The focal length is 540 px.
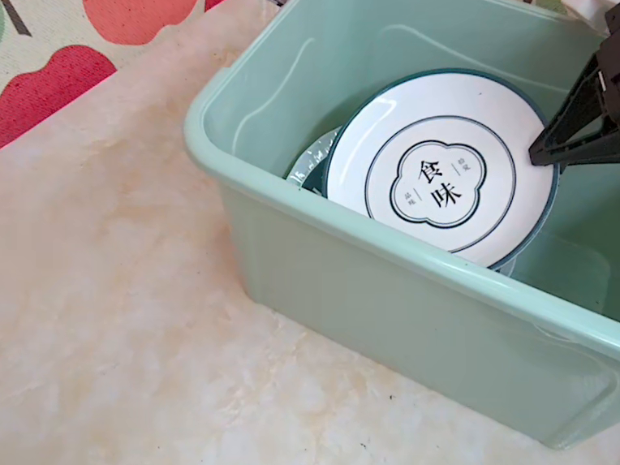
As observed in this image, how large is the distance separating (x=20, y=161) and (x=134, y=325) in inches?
9.55

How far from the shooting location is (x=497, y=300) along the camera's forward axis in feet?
0.95

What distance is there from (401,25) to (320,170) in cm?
14.1

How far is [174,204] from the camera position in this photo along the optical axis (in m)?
0.56

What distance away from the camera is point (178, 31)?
0.74 m

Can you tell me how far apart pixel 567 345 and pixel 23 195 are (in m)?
0.52

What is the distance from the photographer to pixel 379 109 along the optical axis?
45.2cm

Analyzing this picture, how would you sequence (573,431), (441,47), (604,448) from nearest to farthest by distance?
1. (573,431)
2. (604,448)
3. (441,47)

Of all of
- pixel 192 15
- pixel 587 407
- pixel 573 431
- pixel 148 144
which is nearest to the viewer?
pixel 587 407

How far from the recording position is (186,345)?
47.0cm

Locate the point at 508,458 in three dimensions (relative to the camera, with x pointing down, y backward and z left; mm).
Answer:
(167, -421, -156)

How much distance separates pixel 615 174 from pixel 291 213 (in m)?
0.32

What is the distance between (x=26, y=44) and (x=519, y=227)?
1.728 ft

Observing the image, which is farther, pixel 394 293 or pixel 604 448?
pixel 604 448

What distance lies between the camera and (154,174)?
584 millimetres

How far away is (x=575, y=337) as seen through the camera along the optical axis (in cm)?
28.0

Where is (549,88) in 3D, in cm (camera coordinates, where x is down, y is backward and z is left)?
(-11.2, -45.9, -20.0)

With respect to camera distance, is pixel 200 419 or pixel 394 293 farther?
pixel 200 419

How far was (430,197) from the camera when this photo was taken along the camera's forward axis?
416mm

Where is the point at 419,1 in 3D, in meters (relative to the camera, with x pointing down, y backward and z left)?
(-0.182, -0.466, -0.092)

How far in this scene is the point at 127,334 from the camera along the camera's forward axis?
1.561ft

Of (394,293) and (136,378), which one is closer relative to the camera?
(394,293)

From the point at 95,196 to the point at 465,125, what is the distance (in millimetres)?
370
